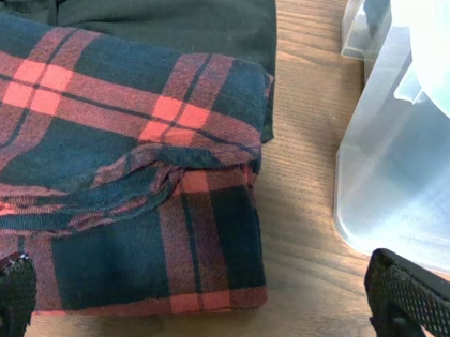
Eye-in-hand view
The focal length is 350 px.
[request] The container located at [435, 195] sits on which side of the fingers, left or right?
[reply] Right, that's it.
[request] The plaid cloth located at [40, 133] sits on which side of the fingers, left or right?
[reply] Left, that's it.
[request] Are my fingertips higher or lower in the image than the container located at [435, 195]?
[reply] In the image, the fingertips appear lower than the container located at [435, 195].
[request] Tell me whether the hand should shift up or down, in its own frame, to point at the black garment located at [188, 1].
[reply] Shift up.
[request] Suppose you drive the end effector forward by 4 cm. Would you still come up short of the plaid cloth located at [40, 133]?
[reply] yes
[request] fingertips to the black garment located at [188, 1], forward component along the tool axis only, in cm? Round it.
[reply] Around 20 cm to go.
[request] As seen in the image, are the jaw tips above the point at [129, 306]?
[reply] Yes.
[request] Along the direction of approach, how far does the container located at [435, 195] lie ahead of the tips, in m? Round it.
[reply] Approx. 0.03 m.
